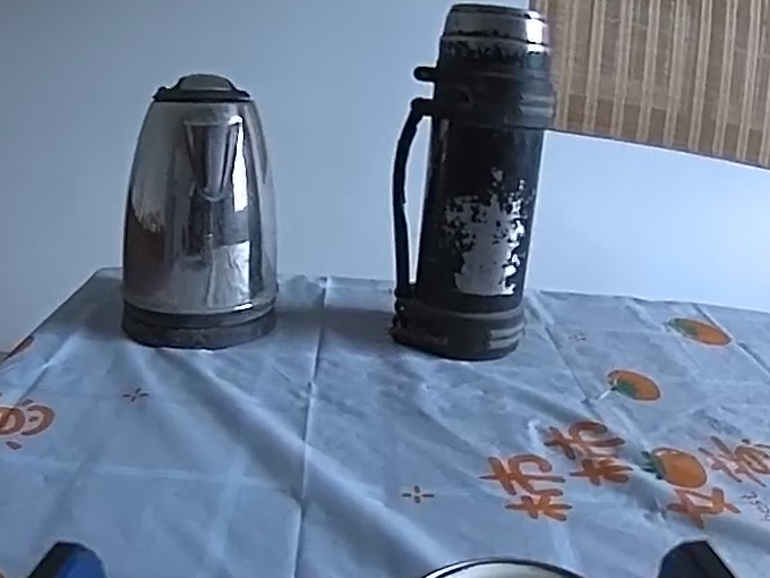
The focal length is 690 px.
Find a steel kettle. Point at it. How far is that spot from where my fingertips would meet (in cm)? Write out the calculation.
Where the fingertips would meet: pixel (375, 534), depth ≈ 13.1 cm
Steel kettle: pixel (199, 240), depth ≈ 61.6 cm
Ahead = object depth - fingertip depth = 61.6 - 13.1 = 48.5 cm
Right of the fingertips ≈ -16.2 cm
Down from the fingertips ≈ -13.8 cm
Total distance = √(ahead² + right² + down²) = √(48.5² + (-16.2)² + (-13.8)²) = 53.0 cm
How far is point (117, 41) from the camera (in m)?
1.712
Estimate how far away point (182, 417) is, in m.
0.513
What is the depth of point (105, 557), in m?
0.364
